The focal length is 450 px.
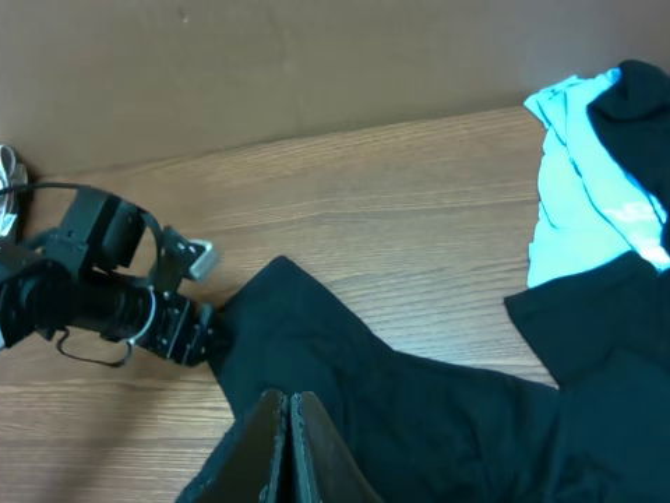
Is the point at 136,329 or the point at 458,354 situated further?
the point at 458,354

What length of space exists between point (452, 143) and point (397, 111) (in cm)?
9.8

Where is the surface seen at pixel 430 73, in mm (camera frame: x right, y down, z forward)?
(131, -247, 641)

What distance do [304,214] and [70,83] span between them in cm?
37.5

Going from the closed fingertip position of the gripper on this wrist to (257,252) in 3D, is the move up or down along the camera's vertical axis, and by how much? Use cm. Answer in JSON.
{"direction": "up", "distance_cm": 3.4}

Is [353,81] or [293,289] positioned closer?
[293,289]

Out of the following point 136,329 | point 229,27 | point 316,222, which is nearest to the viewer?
point 136,329

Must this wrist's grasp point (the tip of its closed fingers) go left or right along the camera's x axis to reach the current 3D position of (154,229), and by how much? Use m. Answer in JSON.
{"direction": "left", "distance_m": 0.168}

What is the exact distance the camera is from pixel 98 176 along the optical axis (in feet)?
2.464

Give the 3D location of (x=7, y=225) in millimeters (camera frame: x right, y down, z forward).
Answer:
(-502, -40, 642)

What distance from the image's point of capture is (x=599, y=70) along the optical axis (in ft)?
2.184

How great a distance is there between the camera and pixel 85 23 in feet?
1.690

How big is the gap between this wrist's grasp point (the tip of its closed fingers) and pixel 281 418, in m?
0.016

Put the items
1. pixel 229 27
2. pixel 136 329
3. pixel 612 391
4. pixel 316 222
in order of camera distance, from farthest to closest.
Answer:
1. pixel 316 222
2. pixel 229 27
3. pixel 612 391
4. pixel 136 329

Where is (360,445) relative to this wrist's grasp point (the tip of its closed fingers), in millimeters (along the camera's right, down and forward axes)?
(37, 170, 389)

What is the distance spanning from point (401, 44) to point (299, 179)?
0.753ft

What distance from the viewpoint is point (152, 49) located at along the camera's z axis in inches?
22.01

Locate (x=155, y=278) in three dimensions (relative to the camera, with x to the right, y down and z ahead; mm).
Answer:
(-188, 28, 457)

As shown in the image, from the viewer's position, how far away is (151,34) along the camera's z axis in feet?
1.767

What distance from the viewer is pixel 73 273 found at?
1.155ft

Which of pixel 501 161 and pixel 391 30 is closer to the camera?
pixel 391 30

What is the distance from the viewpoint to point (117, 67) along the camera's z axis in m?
0.577

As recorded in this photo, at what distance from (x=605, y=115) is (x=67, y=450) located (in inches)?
31.41

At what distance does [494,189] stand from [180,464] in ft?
1.700

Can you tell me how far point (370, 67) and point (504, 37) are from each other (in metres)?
0.171

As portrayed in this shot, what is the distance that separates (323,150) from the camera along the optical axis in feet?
2.313

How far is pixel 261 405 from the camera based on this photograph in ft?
0.272
